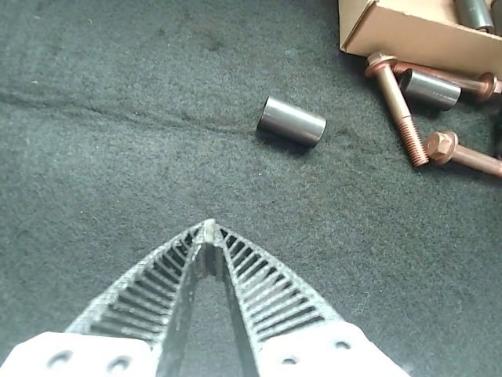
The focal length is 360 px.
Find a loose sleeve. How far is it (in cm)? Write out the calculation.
Pixel: (292, 121)
Endpoints: (262, 112), (323, 134)
Size in the image = √((323 − 262)² + (134 − 112)²) = 65 px
True size ≈ 3.3 cm
Depth = focal length × true size / size in the image = 360 × 3.3 / 65 = 18.3 cm
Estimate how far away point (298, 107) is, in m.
0.188
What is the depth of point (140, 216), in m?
0.163
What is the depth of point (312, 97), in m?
0.209
